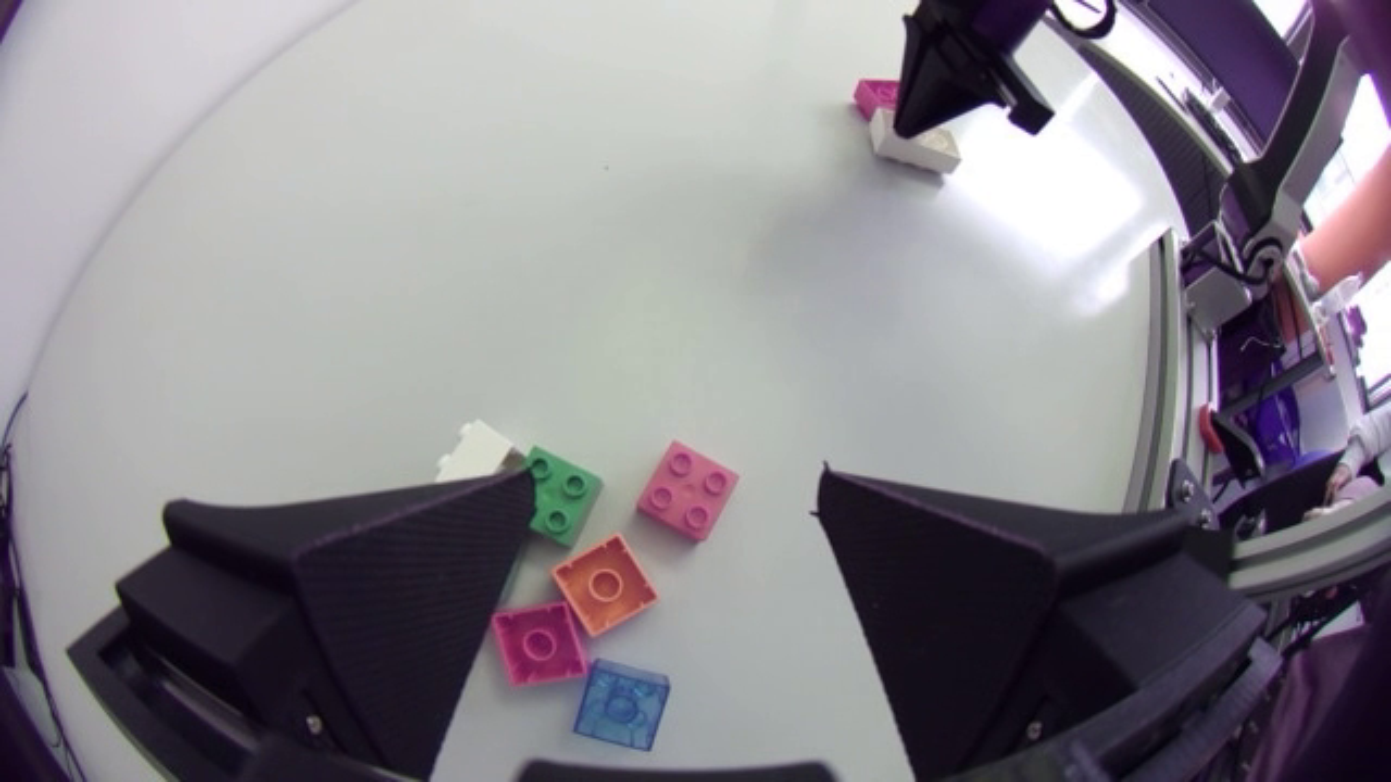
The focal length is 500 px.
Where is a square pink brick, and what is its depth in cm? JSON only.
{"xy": [692, 485], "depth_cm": 19.3}
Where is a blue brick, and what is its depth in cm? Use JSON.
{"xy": [624, 691], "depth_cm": 15.7}
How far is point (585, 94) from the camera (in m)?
0.307
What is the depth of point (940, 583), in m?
0.064
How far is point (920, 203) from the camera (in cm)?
29.0
